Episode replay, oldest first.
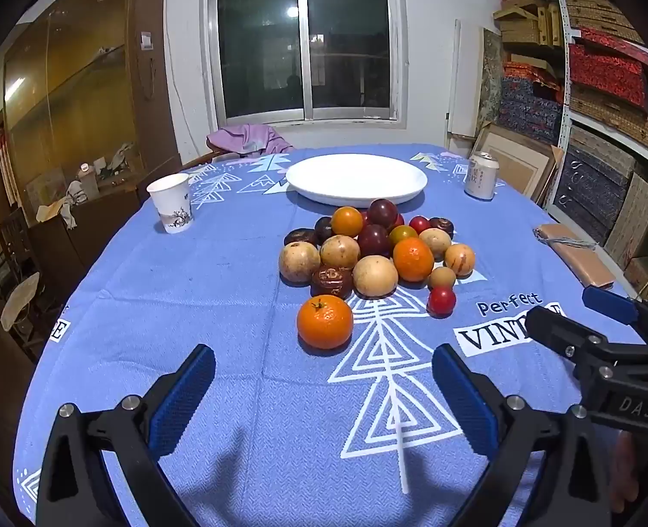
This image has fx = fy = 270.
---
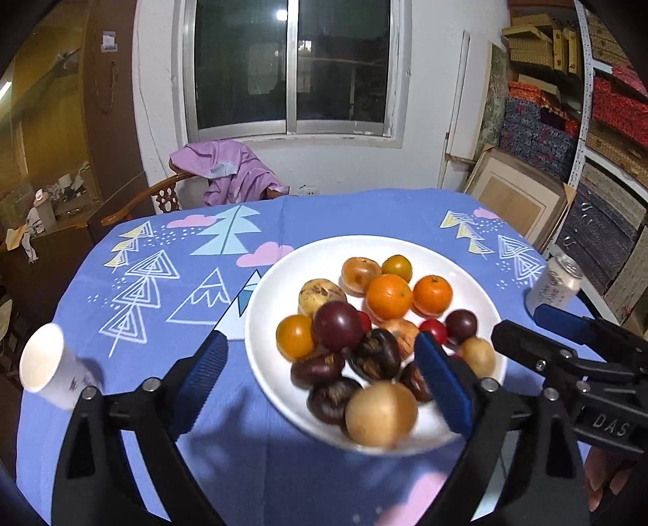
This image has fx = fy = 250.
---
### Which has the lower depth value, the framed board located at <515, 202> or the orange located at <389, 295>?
orange

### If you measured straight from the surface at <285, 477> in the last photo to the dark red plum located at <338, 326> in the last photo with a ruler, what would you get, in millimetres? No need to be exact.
128

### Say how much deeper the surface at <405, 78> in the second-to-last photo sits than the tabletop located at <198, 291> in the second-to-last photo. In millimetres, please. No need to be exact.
988

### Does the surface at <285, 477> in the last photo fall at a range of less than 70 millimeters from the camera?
no

